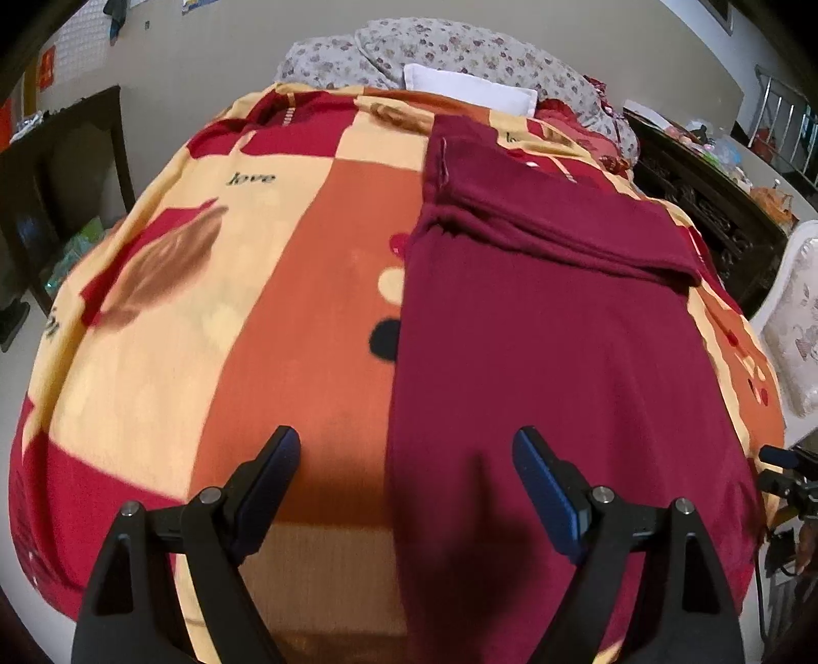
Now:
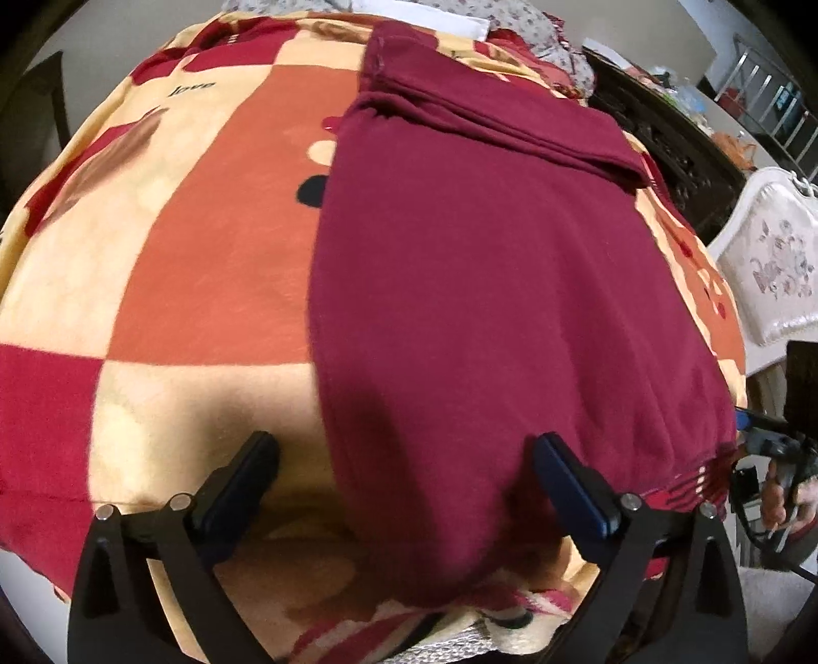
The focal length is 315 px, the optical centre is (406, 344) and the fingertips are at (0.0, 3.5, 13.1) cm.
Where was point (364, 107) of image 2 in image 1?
[431, 226]
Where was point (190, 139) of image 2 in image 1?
[254, 258]
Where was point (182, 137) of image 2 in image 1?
[245, 253]
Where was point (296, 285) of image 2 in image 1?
[374, 453]
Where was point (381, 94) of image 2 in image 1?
[448, 210]
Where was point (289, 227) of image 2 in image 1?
[364, 387]
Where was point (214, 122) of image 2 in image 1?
[277, 235]
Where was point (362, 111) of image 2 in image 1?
[429, 232]
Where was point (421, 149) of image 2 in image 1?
[488, 277]
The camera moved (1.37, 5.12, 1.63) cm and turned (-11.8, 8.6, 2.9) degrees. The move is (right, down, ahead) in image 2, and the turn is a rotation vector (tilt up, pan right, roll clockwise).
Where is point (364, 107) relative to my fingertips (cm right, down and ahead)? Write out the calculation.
Match in image 1: (431, 226)
Lens distortion: too large to triangulate
Estimated depth: about 20.9 cm
Right of the camera: about -3.6 cm
Down from the camera: about -20.1 cm
Offset = (right, down, depth) - fingertips = (-3.6, -20.1, 20.9) - (0.0, 3.5, 13.1) = (-3.6, -23.6, 7.8) cm
Between the fingers? no
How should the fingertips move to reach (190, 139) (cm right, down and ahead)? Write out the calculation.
Match in image 1: (254, 258)
Lens distortion: too large to triangulate
Estimated depth: about 14.7 cm
Right of the camera: about -15.3 cm
Down from the camera: about -14.5 cm
Offset = (right, down, depth) - fingertips = (-15.3, -14.5, 14.7) - (0.0, 3.5, 13.1) = (-15.3, -18.0, 1.6) cm
Between the fingers? no
